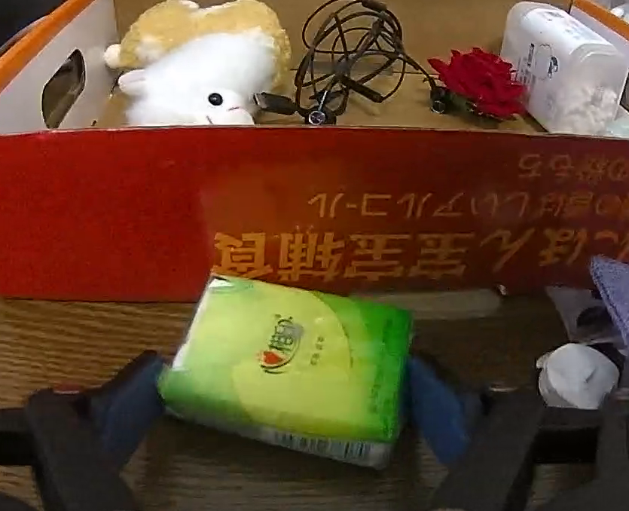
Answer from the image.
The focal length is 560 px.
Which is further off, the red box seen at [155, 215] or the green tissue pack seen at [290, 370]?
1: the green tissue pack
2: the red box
2: the red box
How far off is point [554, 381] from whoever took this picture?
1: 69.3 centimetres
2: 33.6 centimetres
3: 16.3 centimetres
3: 16.3 centimetres
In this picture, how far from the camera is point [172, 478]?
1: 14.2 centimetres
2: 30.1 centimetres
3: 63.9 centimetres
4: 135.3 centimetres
1: 14.2 centimetres
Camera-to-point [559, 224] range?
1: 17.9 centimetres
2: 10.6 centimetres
1: 17.9 centimetres
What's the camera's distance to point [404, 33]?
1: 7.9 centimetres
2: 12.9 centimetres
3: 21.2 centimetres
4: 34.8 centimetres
4: 34.8 centimetres
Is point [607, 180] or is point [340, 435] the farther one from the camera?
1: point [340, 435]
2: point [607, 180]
2: point [607, 180]
